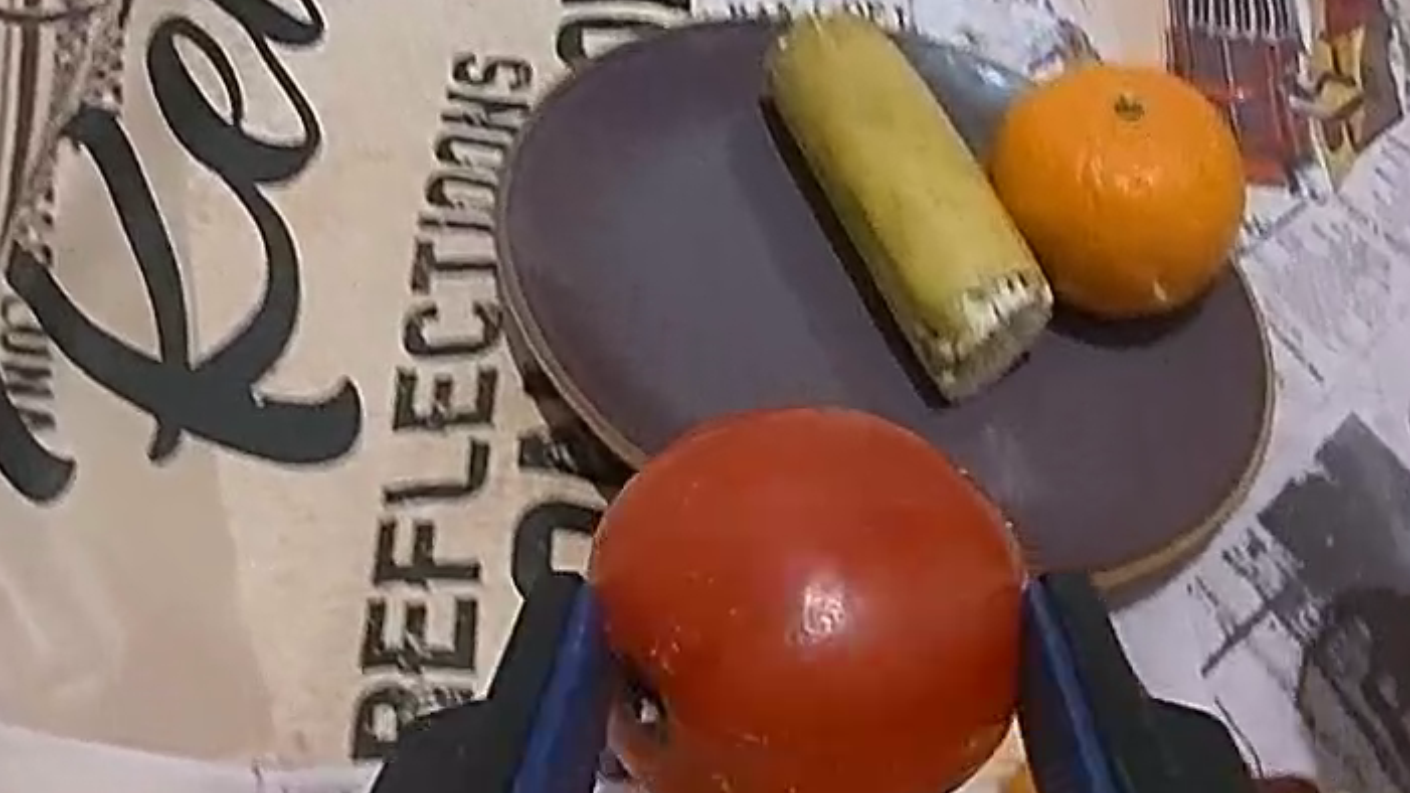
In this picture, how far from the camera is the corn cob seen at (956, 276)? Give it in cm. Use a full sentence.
Seen from the camera, the corn cob seen at (956, 276) lies at a depth of 27.5cm.
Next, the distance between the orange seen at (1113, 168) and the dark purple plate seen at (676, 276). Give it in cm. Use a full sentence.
A string stretched from the orange seen at (1113, 168) to the dark purple plate seen at (676, 276) would measure 10.7cm.
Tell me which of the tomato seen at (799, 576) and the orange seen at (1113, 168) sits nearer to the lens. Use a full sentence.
From the camera's viewpoint, the closer of the tomato seen at (799, 576) and the orange seen at (1113, 168) is the tomato.
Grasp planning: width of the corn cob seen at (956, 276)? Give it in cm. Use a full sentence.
To fit around the corn cob seen at (956, 276), the fingers should spread 3.6cm.
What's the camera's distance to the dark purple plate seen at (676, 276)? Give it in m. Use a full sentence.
The camera sees the dark purple plate seen at (676, 276) at a depth of 0.290m.
